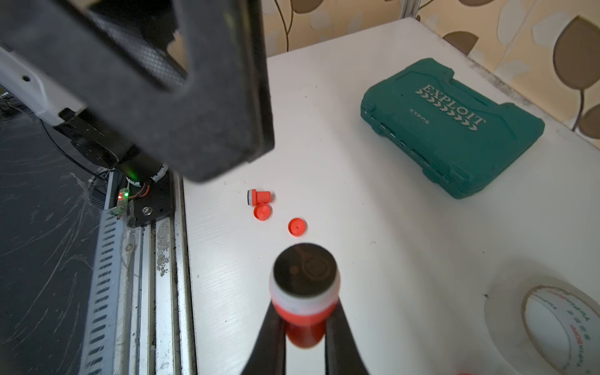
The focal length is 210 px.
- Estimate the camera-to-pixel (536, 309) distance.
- 0.247 meters.
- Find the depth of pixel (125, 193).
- 0.362 meters.
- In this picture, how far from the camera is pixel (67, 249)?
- 0.334 meters.
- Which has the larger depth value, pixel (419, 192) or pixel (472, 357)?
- Pixel (419, 192).
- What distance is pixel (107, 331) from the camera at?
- 0.274 meters.
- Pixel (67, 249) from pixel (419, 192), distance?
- 0.571 meters.
